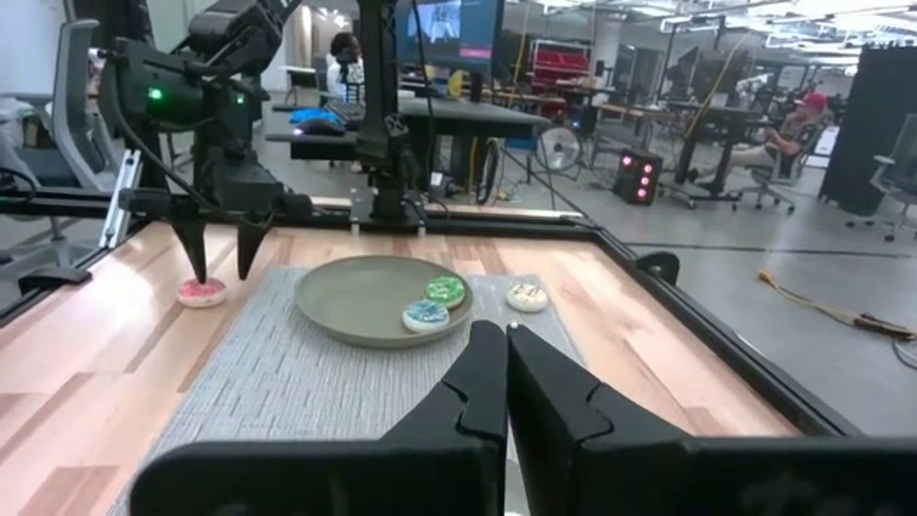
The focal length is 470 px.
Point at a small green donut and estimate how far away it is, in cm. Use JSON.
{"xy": [447, 287], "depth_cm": 54.7}
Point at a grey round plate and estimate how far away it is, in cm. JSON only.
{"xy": [354, 293], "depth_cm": 55.2}
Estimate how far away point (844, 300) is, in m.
3.01
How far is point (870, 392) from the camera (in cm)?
210.3
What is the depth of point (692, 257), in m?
3.51
